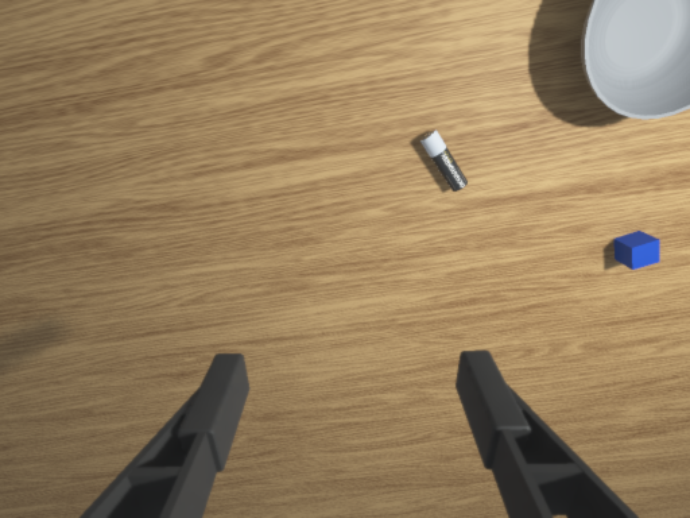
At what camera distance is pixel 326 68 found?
342 millimetres

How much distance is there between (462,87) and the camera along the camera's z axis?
1.147 ft

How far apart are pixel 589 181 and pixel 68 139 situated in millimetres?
550

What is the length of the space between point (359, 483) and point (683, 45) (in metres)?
0.69

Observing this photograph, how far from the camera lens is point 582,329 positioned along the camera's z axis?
0.47 metres

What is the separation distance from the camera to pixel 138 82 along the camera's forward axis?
0.34m

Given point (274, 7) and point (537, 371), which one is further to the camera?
point (537, 371)

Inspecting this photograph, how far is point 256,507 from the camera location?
2.033 feet

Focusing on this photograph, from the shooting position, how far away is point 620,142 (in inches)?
14.67

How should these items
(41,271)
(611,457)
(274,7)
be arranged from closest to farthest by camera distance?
(274,7) → (41,271) → (611,457)

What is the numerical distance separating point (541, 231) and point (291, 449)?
475 mm

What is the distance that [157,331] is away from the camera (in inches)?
18.31

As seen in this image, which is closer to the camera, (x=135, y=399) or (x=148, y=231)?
(x=148, y=231)

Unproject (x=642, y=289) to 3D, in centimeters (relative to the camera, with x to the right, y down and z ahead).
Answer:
(36.9, 3.8, 44.6)

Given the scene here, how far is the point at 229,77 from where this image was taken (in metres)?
0.34

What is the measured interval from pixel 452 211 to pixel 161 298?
1.200 feet

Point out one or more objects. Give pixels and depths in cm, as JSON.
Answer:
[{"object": "battery", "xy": [444, 161], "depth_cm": 36.1}, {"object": "cube", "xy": [636, 250], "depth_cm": 39.2}, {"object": "bowl", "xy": [639, 55], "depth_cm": 33.6}]

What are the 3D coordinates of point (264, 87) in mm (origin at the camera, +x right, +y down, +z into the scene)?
(-78, -167, 348)
